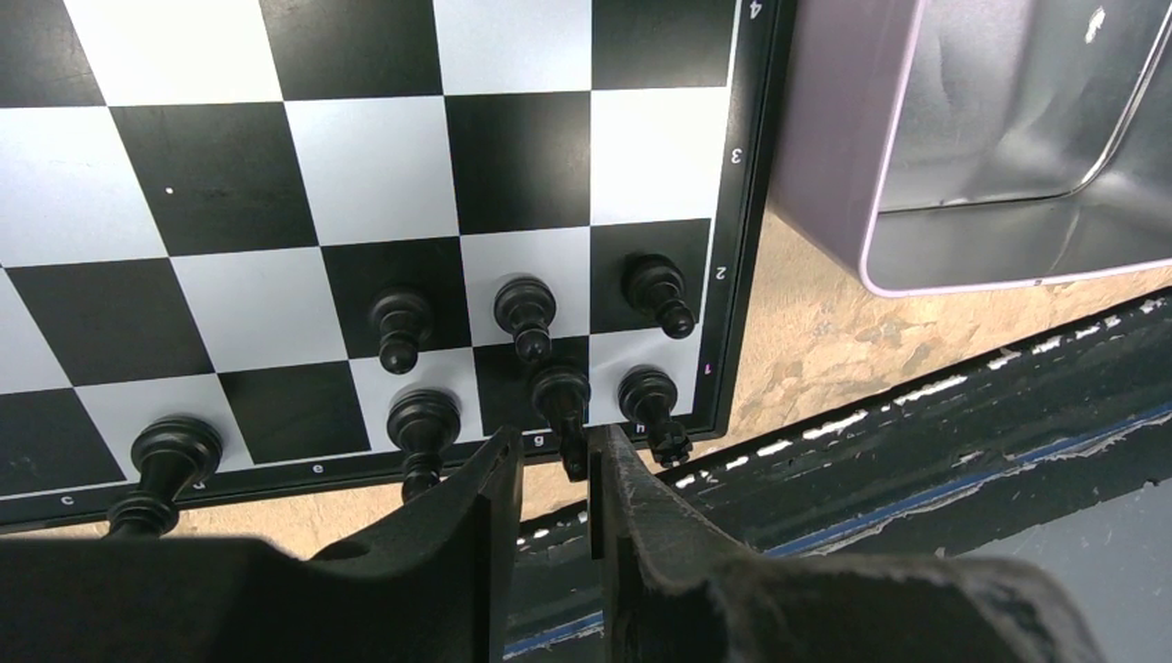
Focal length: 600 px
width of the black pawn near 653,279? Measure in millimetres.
approx. 14 mm
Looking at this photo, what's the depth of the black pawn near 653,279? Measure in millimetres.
approx. 151 mm
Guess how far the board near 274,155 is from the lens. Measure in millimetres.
approx. 123 mm
